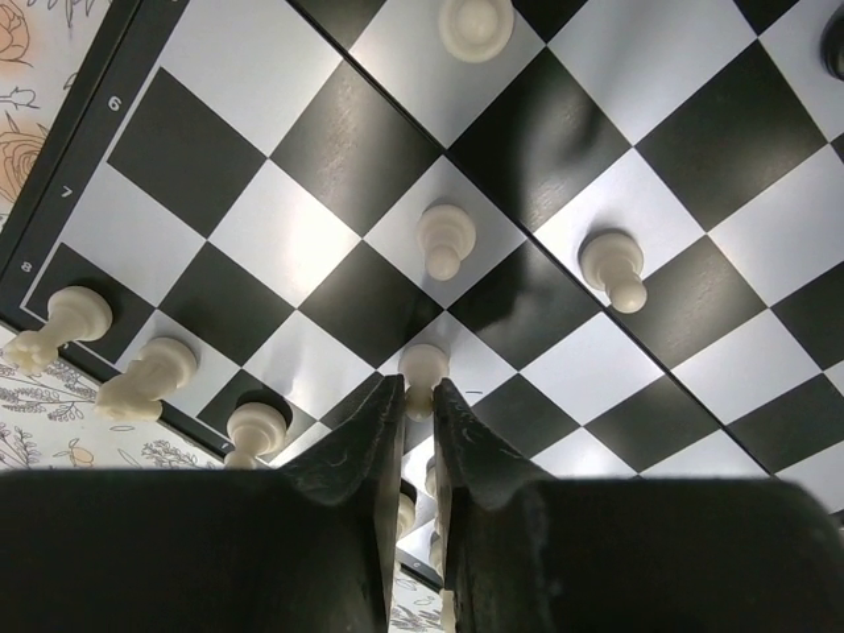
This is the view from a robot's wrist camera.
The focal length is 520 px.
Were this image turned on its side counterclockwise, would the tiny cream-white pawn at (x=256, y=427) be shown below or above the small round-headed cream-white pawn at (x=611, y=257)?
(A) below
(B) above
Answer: A
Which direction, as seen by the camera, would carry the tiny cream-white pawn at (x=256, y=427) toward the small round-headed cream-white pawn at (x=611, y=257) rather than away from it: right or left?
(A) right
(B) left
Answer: A
